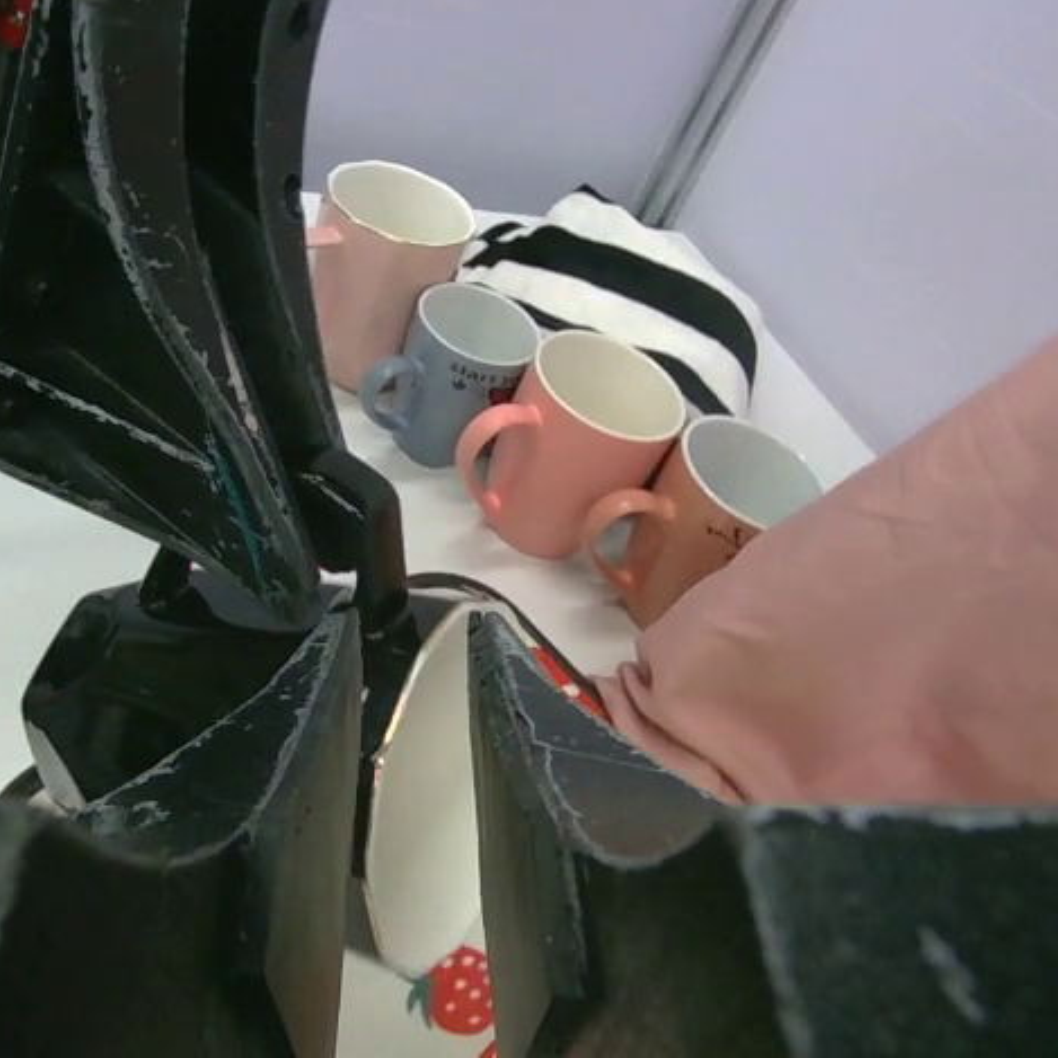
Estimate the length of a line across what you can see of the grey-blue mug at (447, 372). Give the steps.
Physical size ≈ 9.9 cm
Edges: (397, 446), (501, 296)
Apparent size = √((501 - 397)² + (446 - 296)²) = 183 px
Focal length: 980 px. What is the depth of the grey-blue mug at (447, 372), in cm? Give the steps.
Distance from the camera = focal length × physical size / apparent size = 980 × 9.9 / 183 = 53.0 cm
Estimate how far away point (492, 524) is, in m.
0.54
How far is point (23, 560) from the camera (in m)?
0.42
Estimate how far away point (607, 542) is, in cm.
51.2
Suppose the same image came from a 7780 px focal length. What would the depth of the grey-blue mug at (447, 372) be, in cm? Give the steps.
Distance from the camera = focal length × physical size / apparent size = 7780 × 9.9 / 183 = 420.9 cm
